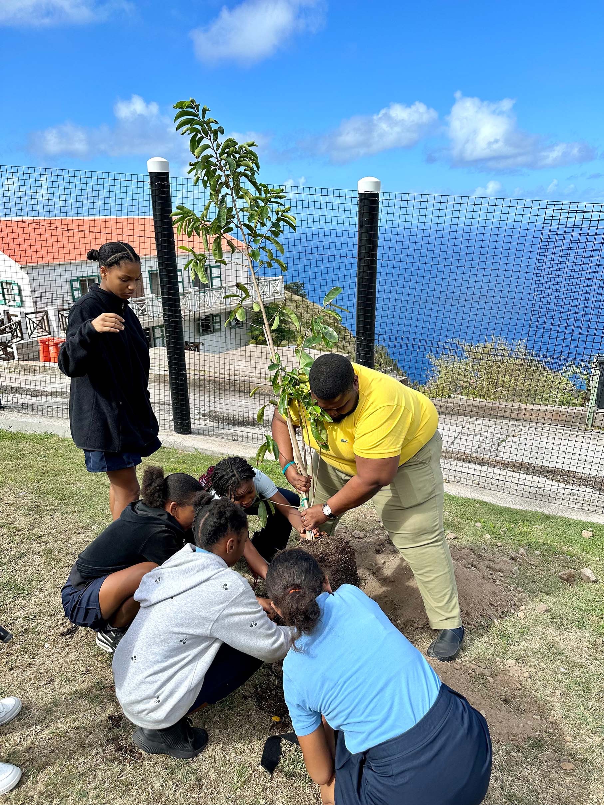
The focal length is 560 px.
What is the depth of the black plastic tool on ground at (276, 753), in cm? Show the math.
Opposite edges: (293, 732), (263, 767)
Real size ≈ 19.5 cm
Size in the image = √((293 − 263)² + (767 − 732)²) = 46 px
Depth = focal length × real size ÷ size in the image = 560 × 19.5 ÷ 46 = 237.4 cm
